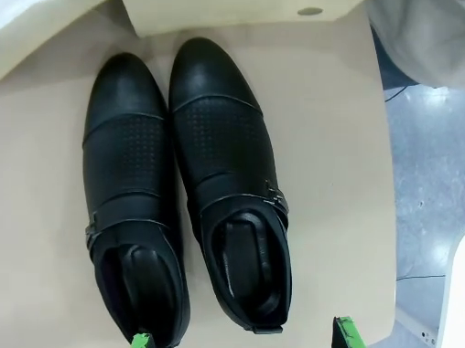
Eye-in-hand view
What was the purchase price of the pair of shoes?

The price of the shoes cannot be determined from the photo.

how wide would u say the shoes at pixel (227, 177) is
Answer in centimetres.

7.8 centimetres.

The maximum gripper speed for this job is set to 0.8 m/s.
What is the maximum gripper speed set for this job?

0.8 m/s

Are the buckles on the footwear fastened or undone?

They appear fastened

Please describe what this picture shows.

The picture shows a pair of black buckled shoes lying side by side on a pale, beige surface, with green-tipped gripper fingers at the bottom edge.

